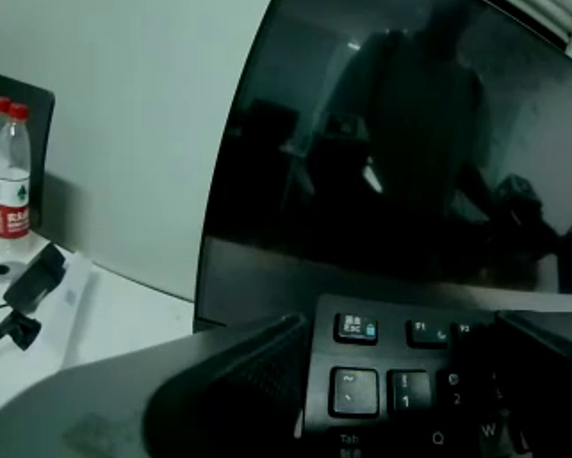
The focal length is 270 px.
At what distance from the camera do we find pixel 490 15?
5.27 inches

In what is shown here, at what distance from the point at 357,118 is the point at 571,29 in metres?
0.95

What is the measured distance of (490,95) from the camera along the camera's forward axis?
156mm

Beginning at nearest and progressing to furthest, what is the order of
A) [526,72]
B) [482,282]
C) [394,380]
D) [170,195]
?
[394,380] → [526,72] → [482,282] → [170,195]

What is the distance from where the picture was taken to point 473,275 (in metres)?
0.21

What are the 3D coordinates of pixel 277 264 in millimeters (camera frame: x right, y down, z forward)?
(-7, 28, 223)

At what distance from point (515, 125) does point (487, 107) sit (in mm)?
35

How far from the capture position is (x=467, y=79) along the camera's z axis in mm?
156

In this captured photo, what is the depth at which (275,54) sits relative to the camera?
176 millimetres

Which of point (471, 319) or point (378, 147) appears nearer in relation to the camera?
point (471, 319)

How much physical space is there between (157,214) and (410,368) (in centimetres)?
53.3

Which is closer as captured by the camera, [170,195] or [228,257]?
[228,257]

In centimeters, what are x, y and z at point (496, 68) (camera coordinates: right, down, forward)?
(16.2, -13.3, 14.8)

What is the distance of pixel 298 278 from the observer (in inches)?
8.84

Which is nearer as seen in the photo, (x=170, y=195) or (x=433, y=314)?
(x=433, y=314)

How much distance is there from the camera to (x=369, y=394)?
8.4 centimetres

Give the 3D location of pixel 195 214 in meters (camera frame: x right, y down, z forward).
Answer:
(-0.167, -0.023, 0.527)

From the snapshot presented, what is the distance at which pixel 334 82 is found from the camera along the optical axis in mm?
175

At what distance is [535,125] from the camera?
155 millimetres

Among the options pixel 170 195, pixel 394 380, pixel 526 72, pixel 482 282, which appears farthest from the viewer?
pixel 170 195

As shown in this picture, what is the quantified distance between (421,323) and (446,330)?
0.01 meters

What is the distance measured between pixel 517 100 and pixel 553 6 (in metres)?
0.79

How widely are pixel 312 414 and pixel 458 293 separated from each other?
0.20 m
